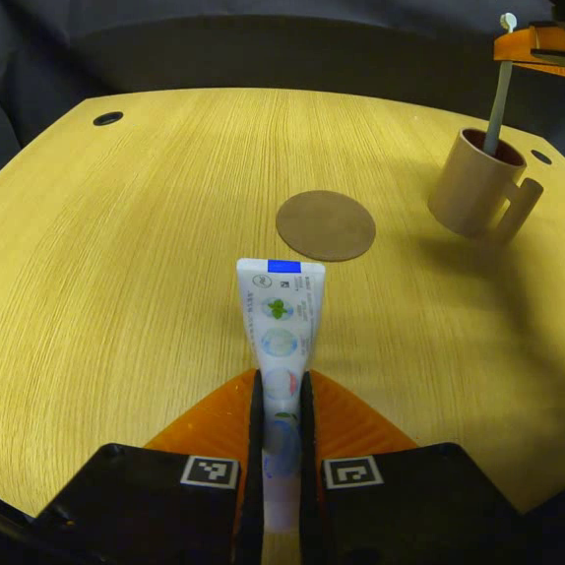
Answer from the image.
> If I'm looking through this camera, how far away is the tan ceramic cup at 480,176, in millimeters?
It's about 229 mm away.
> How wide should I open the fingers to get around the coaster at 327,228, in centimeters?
Something like 9 cm.
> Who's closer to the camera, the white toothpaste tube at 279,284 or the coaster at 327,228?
That's the white toothpaste tube.
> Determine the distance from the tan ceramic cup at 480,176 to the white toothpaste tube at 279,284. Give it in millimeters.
Approximately 212 mm.
